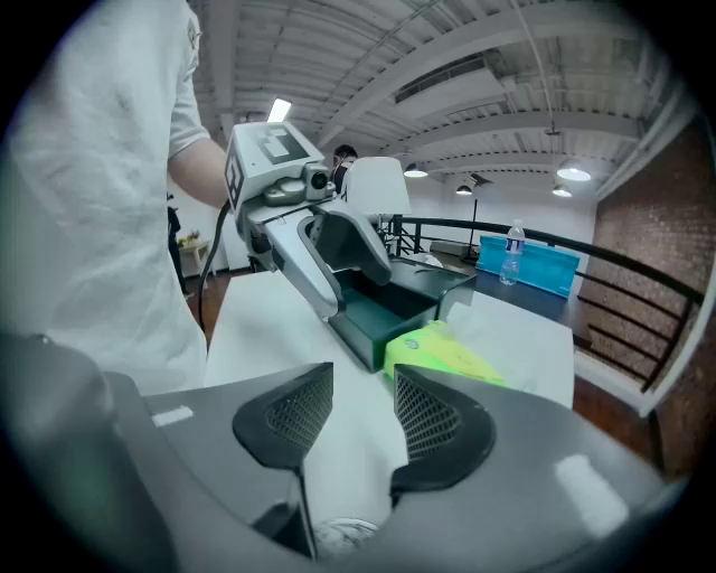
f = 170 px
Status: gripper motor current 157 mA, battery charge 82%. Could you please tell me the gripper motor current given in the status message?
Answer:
The gripper motor current is given as 157 mA.
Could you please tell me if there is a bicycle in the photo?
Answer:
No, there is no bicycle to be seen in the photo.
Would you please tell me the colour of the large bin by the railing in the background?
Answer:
The large bin by the railing is bright blue.
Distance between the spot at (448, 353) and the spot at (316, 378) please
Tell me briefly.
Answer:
My estimate is 5.6 in.
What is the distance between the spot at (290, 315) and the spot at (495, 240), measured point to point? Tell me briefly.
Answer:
That's roughly 31.3 in.
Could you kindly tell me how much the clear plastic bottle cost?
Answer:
I'm sorry, but the photo can't tell me how much the bottle cost.
